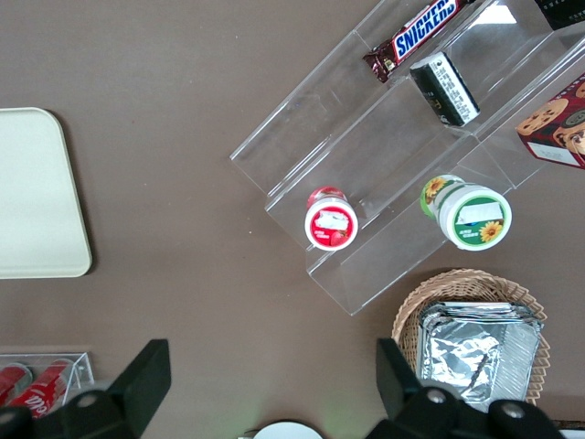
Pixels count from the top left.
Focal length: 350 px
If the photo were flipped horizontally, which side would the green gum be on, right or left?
left
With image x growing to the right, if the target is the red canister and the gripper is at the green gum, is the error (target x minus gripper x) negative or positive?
negative
